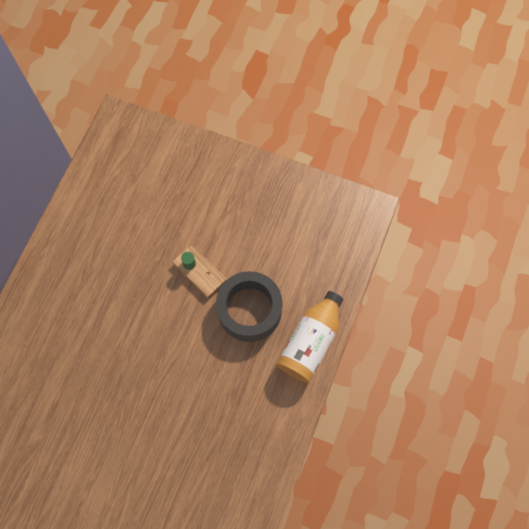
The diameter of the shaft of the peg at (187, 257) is 1 in.
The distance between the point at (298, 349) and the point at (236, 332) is 4 in.
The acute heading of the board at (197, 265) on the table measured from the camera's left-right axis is 45°.
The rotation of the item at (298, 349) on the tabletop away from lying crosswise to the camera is 61°.
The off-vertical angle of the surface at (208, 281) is 89°.
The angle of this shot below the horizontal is 72°.
